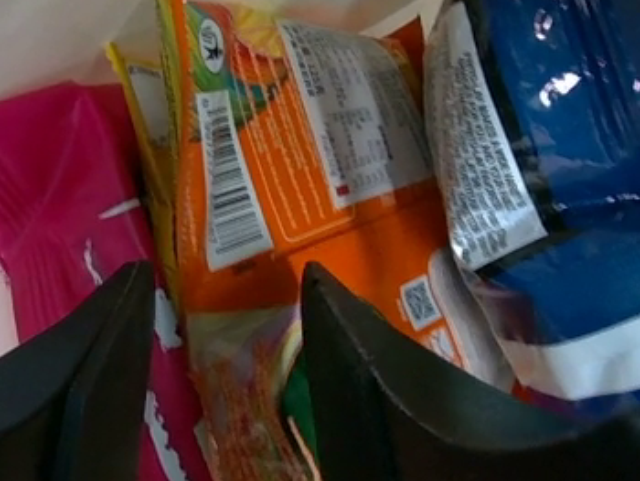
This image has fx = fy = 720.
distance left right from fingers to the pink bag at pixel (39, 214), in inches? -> 1.7 in left or so.
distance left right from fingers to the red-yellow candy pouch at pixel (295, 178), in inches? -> 0.7 in right or so.
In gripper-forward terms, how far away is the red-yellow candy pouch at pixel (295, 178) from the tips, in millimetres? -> 30 mm or so.
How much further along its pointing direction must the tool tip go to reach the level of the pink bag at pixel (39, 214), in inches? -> I'd say 0.7 in.
